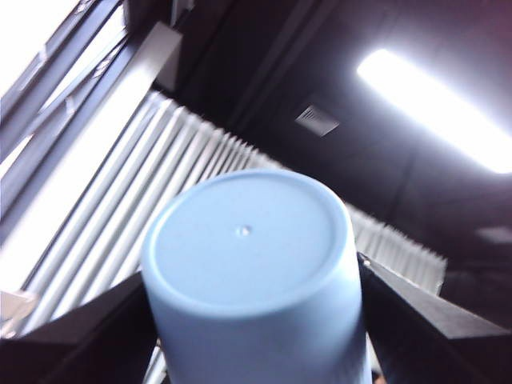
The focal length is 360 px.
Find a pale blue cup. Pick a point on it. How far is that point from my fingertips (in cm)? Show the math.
Where the fingertips would meet: pixel (261, 265), depth ≈ 13.3 cm
Pale blue cup: pixel (247, 240), depth ≈ 9.4 cm
Forward = object depth − fingertip depth = 9.4 − 13.3 = -3.9 cm
Right of the fingertips ≈ -0.4 cm
Down from the fingertips ≈ -1.4 cm
Distance = √(forward² + right² + down²) = √((-3.9)² + (-0.4)² + (-1.4)²) = 4.2 cm
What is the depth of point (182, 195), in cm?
10.9
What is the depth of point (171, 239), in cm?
9.7
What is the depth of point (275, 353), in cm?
8.3
